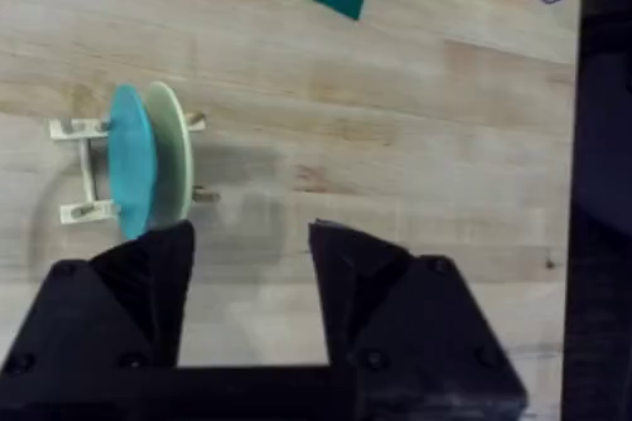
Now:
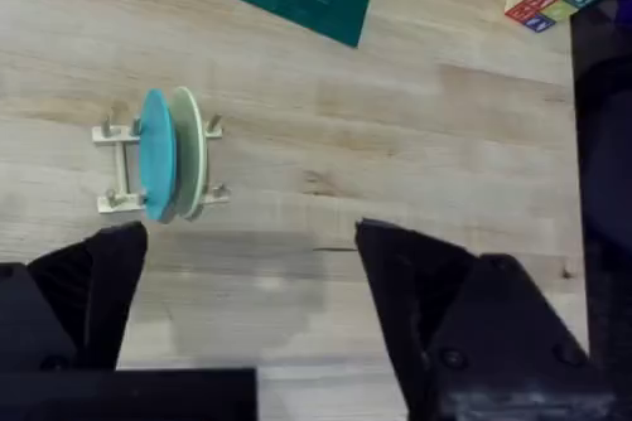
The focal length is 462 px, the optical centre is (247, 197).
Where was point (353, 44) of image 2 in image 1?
[354, 16]
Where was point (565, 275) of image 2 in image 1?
[549, 265]
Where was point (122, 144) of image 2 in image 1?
[87, 141]
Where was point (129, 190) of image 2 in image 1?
[97, 196]
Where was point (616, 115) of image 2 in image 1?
[594, 77]
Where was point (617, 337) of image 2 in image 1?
hidden
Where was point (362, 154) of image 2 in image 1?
[358, 145]
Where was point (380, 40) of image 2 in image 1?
[383, 12]
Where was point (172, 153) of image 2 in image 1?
[153, 177]
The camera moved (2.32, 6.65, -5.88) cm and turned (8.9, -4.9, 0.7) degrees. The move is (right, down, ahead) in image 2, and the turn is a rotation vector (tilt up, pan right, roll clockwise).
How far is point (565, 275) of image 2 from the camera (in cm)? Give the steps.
Match in image 1: (549, 265)
Lens distortion: small
Corrected for the turn = (549, 265) rotated by (-8.9, 4.9, -0.7) degrees = (623, 343)
Parallax in y = 343 − 275 = 68 px
Pixels from centre = 343 − 197 = 146 px
Depth = (focal length × move down − pixels from centre × move ahead) ÷ parallax = (462 × 6.65 − 146 × (-5.88)) ÷ 68 = (3072.3 − (-858.48)) ÷ 68 = 3930.78 ÷ 68 = 57.8 cm
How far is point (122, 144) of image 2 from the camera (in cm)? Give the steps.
Match in image 1: (87, 141)
Lens distortion: small
Corrected for the turn = (87, 141) rotated by (-8.9, 4.9, -0.7) degrees = (131, 215)
Parallax in y = 215 − 144 = 71 px
Pixels from centre = 215 − 197 = 18 px
Depth = (focal length × move down − pixels from centre × move ahead) ÷ parallax = (462 × 6.65 − 18 × (-5.88)) ÷ 71 = (3072.3 − (-105.84)) ÷ 71 = 3178.14 ÷ 71 = 44.8 cm
